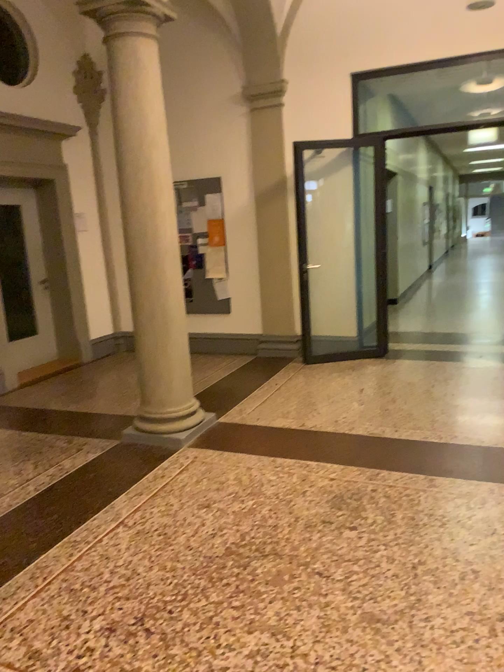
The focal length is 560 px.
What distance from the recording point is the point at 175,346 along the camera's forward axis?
406 centimetres

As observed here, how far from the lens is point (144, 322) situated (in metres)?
3.94

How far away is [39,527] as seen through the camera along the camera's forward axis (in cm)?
294

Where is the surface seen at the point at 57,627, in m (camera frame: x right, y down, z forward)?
(-0.75, 1.16, 2.17)

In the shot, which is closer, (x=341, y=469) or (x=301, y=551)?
(x=301, y=551)

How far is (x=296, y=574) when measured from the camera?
2.40m

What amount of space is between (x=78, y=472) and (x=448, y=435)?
251cm

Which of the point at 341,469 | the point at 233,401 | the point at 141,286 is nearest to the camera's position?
the point at 341,469

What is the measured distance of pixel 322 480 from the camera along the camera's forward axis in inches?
130

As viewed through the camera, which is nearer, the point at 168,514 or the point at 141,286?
the point at 168,514

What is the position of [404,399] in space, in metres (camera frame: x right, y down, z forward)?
(1.27, 0.59, 4.63)

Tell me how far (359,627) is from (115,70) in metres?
3.54

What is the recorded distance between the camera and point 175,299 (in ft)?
13.1

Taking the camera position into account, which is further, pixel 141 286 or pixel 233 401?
pixel 233 401

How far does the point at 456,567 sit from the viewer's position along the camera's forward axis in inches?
94.5

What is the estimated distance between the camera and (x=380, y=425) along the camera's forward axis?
4.11 m

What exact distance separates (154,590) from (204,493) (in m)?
0.87

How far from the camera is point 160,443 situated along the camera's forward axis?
13.0 ft

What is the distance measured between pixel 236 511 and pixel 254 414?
58.6 inches

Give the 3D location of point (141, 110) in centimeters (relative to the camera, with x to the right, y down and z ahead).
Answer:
(-72, -145, 370)

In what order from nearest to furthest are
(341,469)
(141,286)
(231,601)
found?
(231,601), (341,469), (141,286)

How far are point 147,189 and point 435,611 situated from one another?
296 cm

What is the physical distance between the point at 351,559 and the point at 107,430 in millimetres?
2474
